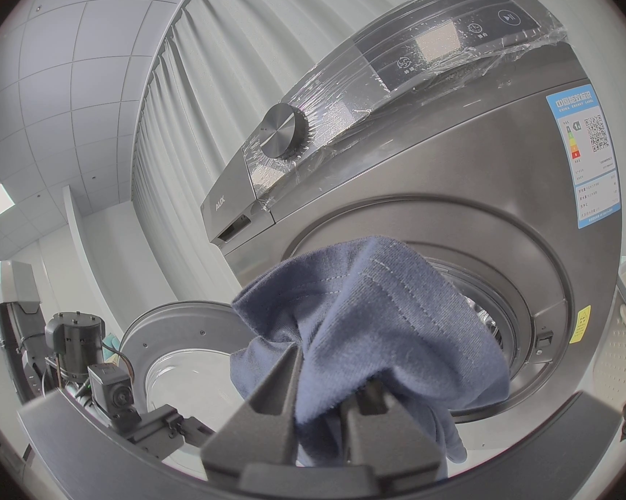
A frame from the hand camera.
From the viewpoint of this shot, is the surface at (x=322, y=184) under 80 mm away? no
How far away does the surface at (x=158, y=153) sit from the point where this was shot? 1468 mm
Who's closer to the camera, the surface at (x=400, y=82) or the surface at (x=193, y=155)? the surface at (x=400, y=82)
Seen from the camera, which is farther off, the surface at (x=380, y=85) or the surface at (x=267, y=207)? the surface at (x=267, y=207)
